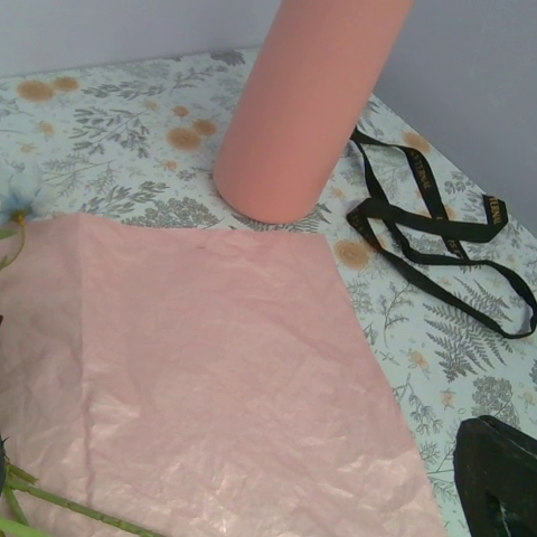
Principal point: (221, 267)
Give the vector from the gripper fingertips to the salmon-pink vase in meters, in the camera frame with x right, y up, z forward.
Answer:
(0.084, 0.212, 0.277)
